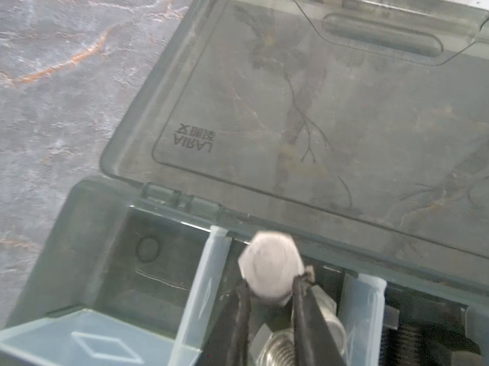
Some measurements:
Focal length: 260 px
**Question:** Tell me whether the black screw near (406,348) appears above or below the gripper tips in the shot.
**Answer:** below

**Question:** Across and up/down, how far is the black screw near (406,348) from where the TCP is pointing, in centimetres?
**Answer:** 7 right, 6 down

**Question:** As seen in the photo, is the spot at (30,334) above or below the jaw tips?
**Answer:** below

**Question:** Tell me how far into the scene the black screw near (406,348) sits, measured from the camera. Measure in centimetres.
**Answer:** 13

